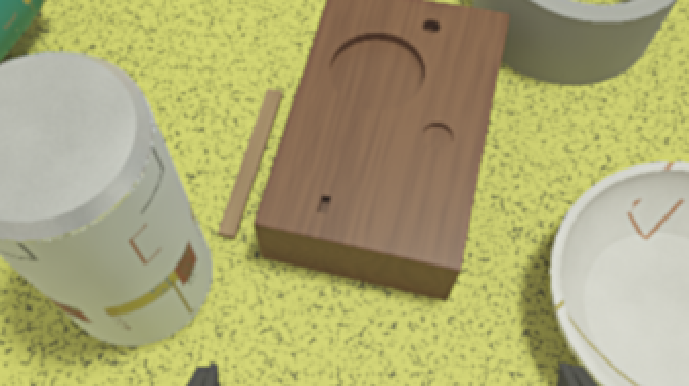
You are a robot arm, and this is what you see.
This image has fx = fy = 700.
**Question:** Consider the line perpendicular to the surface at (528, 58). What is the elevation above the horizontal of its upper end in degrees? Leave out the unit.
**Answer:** 0

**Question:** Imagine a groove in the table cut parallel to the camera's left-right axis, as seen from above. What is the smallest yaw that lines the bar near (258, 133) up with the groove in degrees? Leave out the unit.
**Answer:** 76

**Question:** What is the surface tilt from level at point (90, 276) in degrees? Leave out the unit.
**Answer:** 90

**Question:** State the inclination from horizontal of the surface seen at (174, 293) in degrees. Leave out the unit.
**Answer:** 90

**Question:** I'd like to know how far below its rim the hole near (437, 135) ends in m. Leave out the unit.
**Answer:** 0.003

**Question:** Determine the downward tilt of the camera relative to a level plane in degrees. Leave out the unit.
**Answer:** 63

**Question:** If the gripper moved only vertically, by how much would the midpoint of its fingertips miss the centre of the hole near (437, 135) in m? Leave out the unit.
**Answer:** 0.134

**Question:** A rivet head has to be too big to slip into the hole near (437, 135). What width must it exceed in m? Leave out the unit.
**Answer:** 0.013

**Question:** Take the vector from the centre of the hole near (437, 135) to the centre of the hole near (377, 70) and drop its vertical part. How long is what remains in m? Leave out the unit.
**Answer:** 0.043

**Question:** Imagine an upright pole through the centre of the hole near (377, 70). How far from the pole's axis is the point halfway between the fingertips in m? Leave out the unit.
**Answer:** 0.164

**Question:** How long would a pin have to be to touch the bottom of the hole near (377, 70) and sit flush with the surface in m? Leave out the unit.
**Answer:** 0.006

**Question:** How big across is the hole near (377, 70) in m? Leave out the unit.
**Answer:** 0.043

